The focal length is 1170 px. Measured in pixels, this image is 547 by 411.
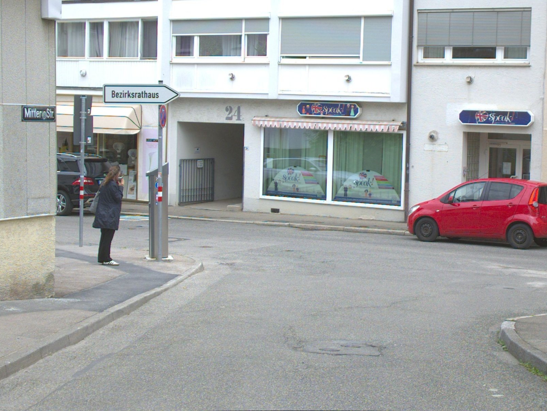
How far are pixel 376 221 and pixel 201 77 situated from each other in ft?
23.4

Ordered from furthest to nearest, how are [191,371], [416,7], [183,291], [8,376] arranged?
[416,7] > [183,291] > [191,371] > [8,376]

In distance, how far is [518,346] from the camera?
12.3 metres

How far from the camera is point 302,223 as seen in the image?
3262 centimetres

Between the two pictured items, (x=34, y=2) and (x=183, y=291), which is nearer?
(x=34, y=2)

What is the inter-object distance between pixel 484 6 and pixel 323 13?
4.74 meters

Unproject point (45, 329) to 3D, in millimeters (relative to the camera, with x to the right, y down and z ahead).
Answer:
(-2218, 1196, 11461)

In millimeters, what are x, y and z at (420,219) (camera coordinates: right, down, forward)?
(3514, 331, 27928)

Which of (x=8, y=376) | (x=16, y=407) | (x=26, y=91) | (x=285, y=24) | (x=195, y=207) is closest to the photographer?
(x=16, y=407)

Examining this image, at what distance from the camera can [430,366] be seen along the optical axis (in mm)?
10878

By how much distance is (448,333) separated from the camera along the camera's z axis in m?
13.6

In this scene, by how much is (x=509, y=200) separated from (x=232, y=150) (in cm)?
1327

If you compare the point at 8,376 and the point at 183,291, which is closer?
the point at 8,376

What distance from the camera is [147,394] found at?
28.4ft

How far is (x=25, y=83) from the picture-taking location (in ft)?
42.9

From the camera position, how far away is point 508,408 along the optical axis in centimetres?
867

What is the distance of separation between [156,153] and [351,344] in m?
25.3

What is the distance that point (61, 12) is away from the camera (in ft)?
44.1

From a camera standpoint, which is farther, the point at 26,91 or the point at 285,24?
the point at 285,24

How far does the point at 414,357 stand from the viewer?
1150 centimetres

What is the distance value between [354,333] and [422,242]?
15.3 meters

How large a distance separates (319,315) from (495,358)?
123 inches

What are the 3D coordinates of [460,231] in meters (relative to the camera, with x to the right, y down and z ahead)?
(4.36, 0.60, 27.27)
